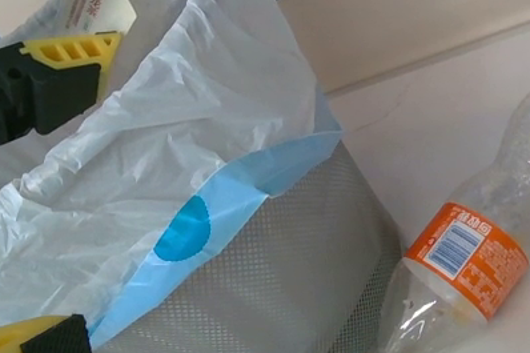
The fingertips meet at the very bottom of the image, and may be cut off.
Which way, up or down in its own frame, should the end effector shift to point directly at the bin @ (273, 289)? down
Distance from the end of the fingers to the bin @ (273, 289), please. 21.1 cm
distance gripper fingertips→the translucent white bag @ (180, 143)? 13.8 cm
